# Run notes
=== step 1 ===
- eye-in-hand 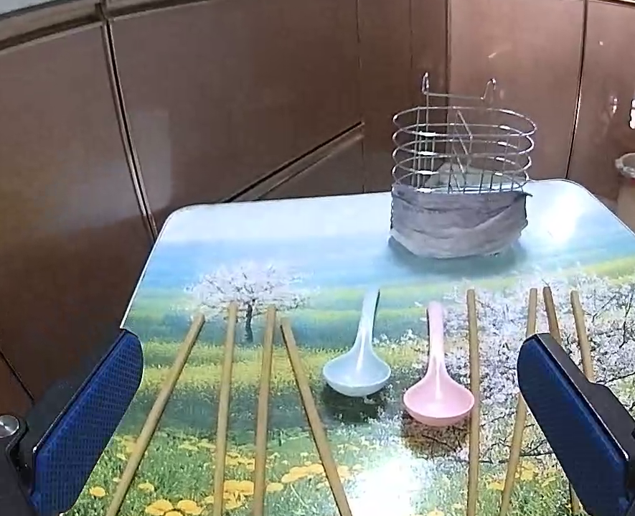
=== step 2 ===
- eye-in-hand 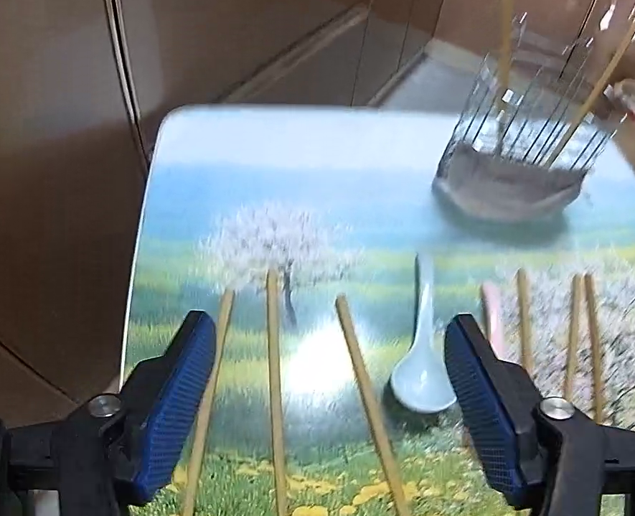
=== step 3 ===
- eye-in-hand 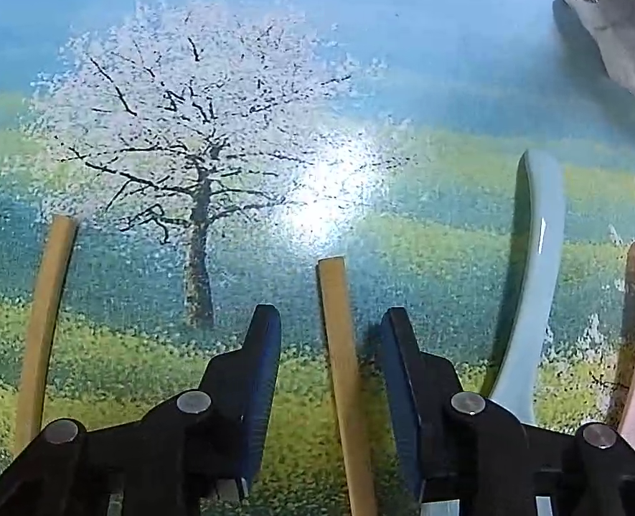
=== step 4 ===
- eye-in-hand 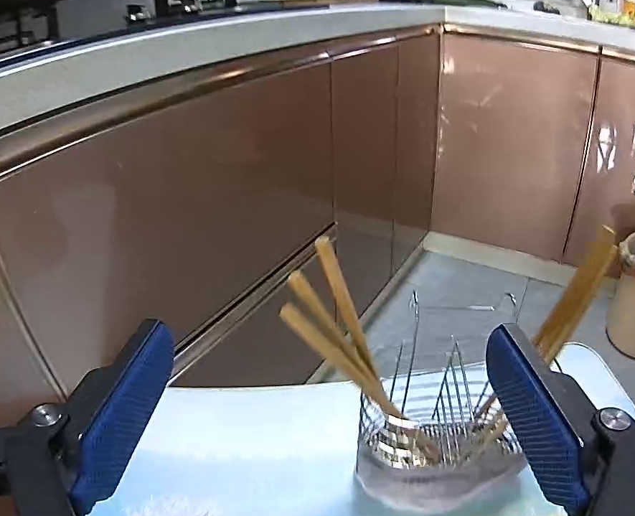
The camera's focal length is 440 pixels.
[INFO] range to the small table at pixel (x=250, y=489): 36.2 cm.
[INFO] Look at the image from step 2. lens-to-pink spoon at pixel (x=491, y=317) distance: 34.0 cm.
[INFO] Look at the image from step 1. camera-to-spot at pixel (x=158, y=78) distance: 49.7 cm.
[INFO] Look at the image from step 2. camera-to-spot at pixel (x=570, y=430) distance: 7.1 cm.
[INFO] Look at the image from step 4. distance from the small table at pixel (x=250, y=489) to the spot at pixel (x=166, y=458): 8.9 cm.
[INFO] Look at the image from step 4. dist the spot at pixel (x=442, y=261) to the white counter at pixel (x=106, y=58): 126.4 cm.
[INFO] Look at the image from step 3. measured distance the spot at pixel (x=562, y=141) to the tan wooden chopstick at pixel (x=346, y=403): 12.8 cm.
